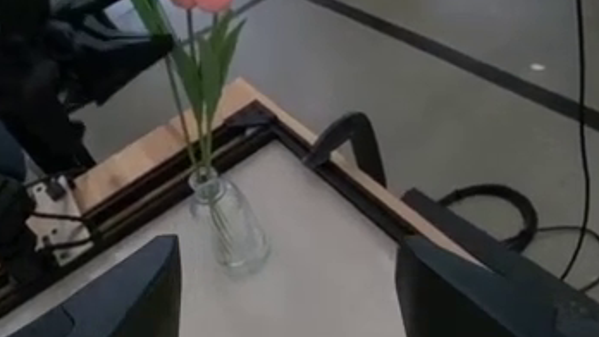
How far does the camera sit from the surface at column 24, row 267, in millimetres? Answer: About 667mm.
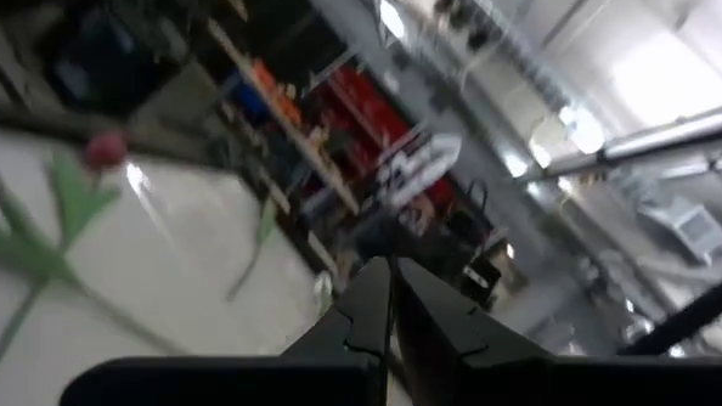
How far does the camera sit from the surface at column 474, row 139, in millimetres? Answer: About 4381mm.
